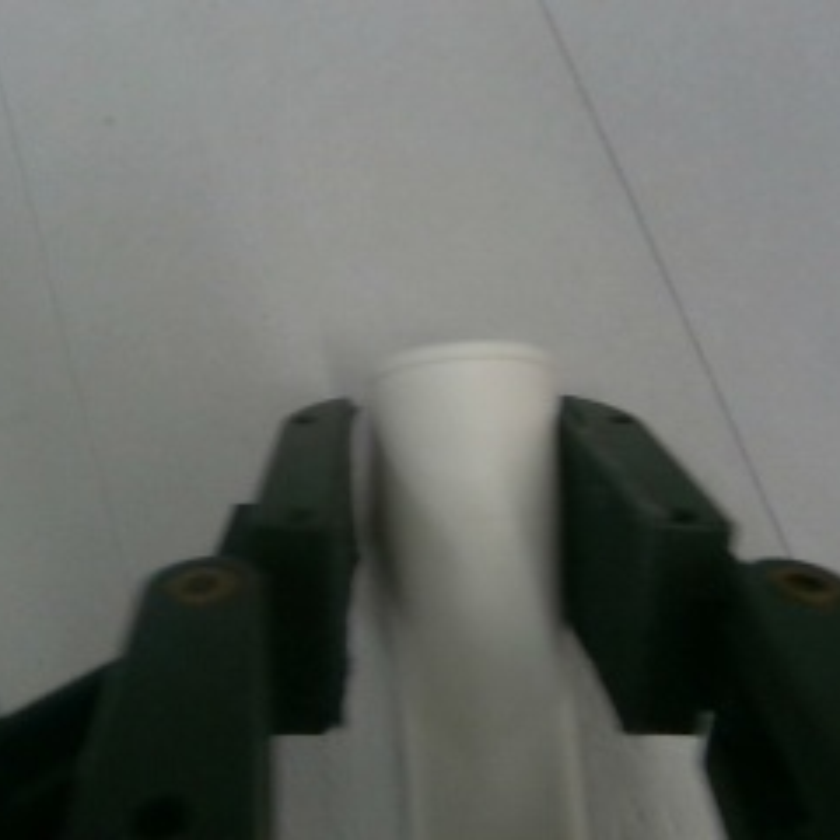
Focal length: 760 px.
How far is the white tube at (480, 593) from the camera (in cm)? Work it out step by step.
Physical size ≈ 1.8 cm
Edge pixels: (393, 600), (554, 588)
Size in pixels = sqrt((554 - 393)^2 + (600 - 588)^2) = 161 px
Distance from the camera = focal length * physical size / size in pixels = 760 * 1.8 / 161 = 8.5 cm
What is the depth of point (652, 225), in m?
0.120
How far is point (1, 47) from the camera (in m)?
0.127
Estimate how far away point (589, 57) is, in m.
0.126
